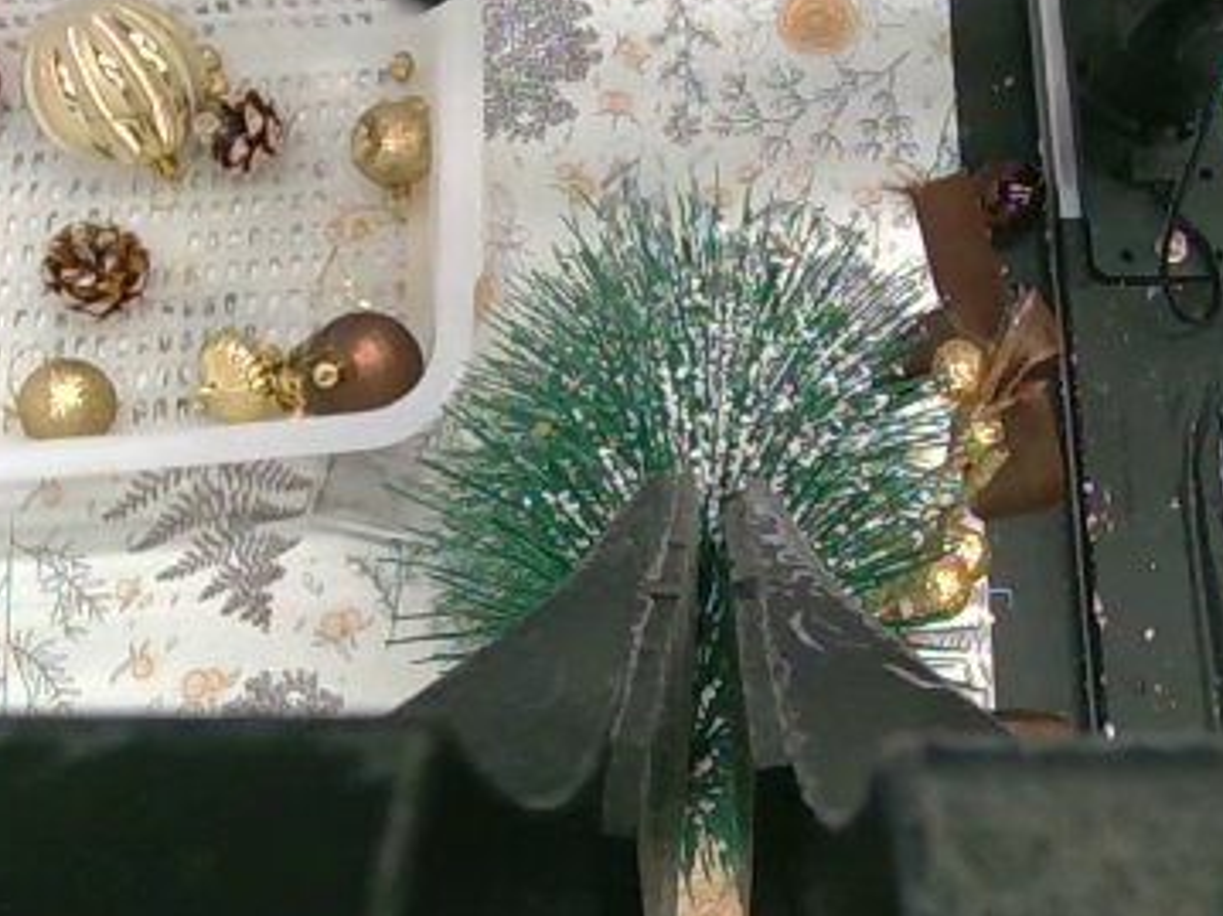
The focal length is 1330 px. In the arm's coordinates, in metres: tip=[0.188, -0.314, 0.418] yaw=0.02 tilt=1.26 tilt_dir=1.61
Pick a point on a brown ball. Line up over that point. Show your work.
Brown ball: at (359, 362)
Spot straight below the gripper: (744, 785)
Gap right in the image ≈ -0.156 m
Gap up in the image ≈ 0.156 m
Image right, in the arm's axes = (cos(yaw), sin(yaw)) = (cos(0.02), sin(0.02)) = (1.000, 0.020)
Image up, in the arm's axes = (-sin(yaw), cos(yaw)) = (-0.020, 1.000)
Move = gap right * image right + gap up * image up = -0.156 * (1.000, 0.020) + 0.156 * (-0.020, 1.000) = (-0.159, 0.153) m
Target = tip + move = (0.188, -0.314) + (-0.159, 0.153) = (0.029, -0.161) m
Length of the move = sqrt((-0.159)^2 + 0.153^2) = 0.221 m
Lined up already (within 0.02 m)? 0.221 >= 0.02, so no
